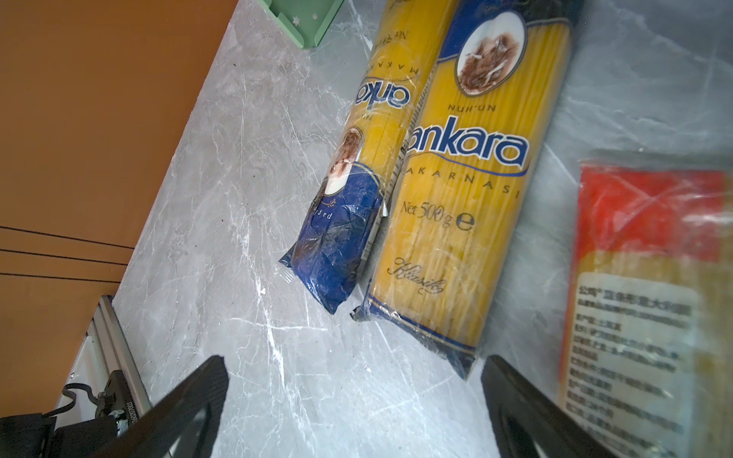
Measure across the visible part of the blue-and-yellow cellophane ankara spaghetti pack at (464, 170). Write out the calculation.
True span ≈ 7.2 cm
Opposite edges: (407, 152), (525, 190)
Span in the image = sqrt((525 - 407)^2 + (190 - 152)^2) = 124 px
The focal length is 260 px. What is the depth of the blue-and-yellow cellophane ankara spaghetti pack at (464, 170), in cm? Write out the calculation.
Distance from the camera = focal length * true span / span in the image = 260 * 7.2 / 124 = 15.1 cm
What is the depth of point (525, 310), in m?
0.142
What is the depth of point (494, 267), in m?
0.138
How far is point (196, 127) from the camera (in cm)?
48.0
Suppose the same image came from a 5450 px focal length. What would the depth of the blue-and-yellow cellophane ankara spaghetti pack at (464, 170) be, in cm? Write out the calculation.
Distance from the camera = focal length * true span / span in the image = 5450 * 7.2 / 124 = 316.5 cm
